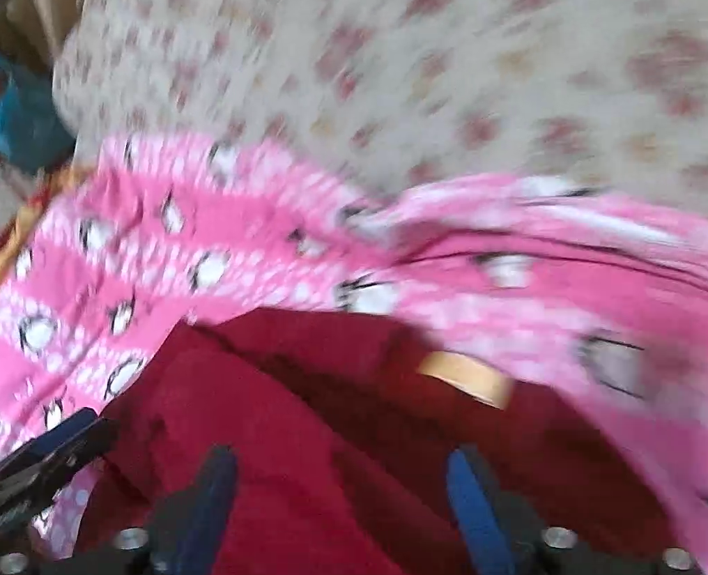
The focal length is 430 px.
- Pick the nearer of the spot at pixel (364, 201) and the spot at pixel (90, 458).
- Of the spot at pixel (364, 201) and the spot at pixel (90, 458), nearest the camera position is the spot at pixel (90, 458).
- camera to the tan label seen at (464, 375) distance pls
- Measured from the camera, the tan label seen at (464, 375) is 24.0 centimetres away.
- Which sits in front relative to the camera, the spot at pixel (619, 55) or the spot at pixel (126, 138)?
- Between the spot at pixel (619, 55) and the spot at pixel (126, 138), the one more in the foreground is the spot at pixel (619, 55).
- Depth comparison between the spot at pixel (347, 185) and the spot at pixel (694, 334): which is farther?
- Of the spot at pixel (347, 185) and the spot at pixel (694, 334), the more distant from the viewpoint is the spot at pixel (347, 185).
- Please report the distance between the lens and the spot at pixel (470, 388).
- The picture puts the spot at pixel (470, 388) at a depth of 23.5 centimetres.
